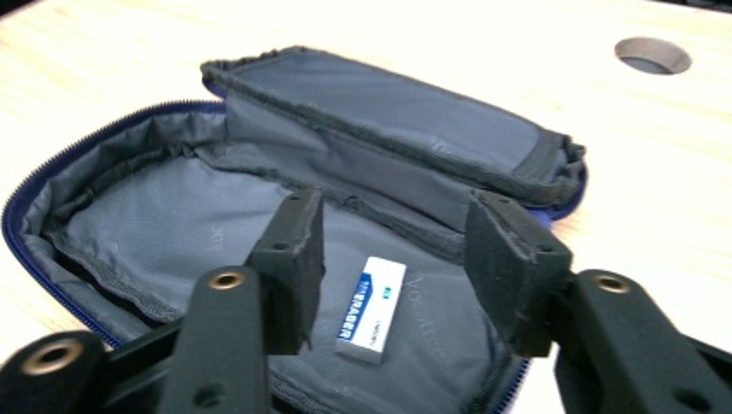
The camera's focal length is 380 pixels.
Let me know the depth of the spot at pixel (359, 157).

18.3 centimetres

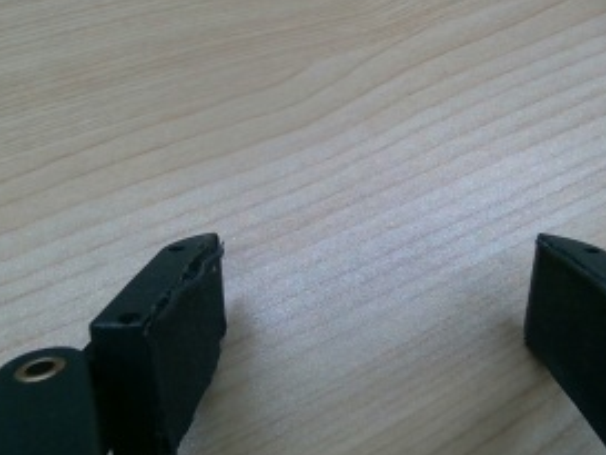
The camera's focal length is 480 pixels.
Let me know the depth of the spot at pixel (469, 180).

12.6 centimetres

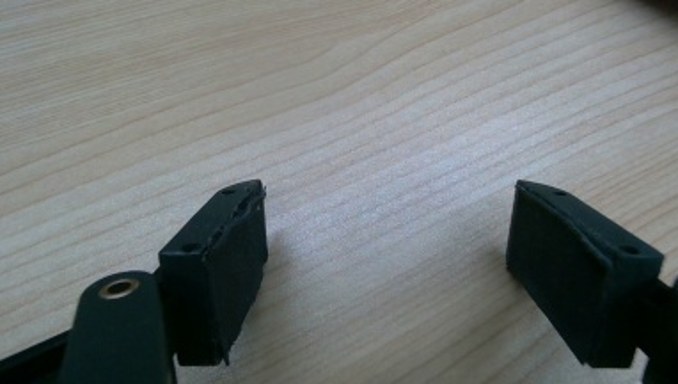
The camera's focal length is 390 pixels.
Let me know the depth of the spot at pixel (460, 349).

9.6 centimetres

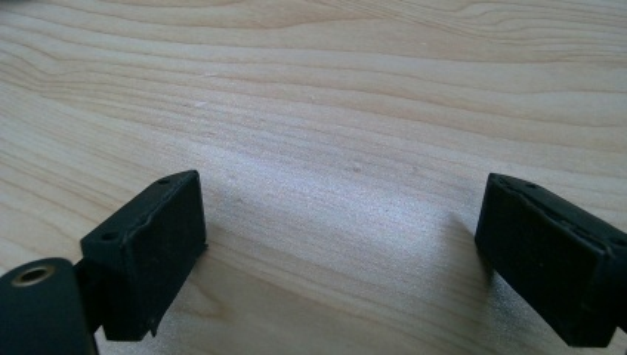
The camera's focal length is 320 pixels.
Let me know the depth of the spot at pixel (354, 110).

12.1 centimetres

